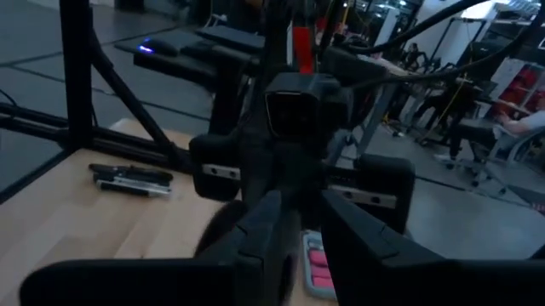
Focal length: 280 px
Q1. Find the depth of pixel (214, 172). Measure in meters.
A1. 0.265 meters.

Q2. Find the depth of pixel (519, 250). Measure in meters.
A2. 2.242 meters.

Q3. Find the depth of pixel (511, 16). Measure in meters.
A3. 4.123 meters.

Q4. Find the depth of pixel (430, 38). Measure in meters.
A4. 4.212 meters.

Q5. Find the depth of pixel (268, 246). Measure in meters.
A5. 0.064 meters.

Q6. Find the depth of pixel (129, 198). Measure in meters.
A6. 0.522 meters.

